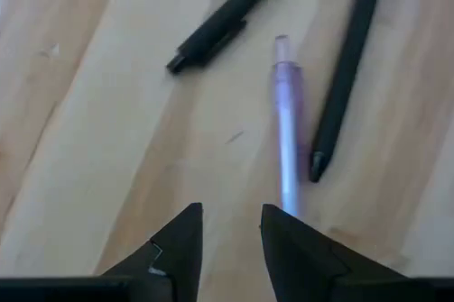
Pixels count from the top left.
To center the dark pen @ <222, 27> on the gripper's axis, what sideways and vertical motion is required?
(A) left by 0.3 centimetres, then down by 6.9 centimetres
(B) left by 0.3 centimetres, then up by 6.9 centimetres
(B)
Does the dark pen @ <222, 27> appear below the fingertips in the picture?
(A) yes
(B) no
(B)
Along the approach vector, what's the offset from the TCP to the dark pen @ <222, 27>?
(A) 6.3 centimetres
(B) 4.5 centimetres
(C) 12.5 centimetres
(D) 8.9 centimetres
(B)
